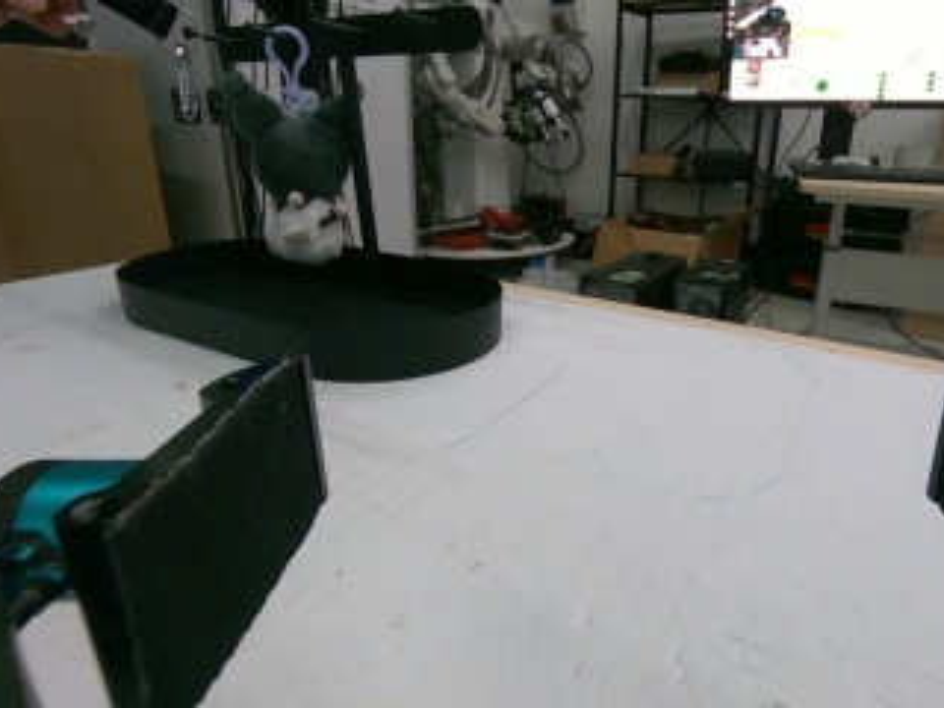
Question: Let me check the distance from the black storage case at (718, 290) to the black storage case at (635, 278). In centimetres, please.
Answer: 23.3

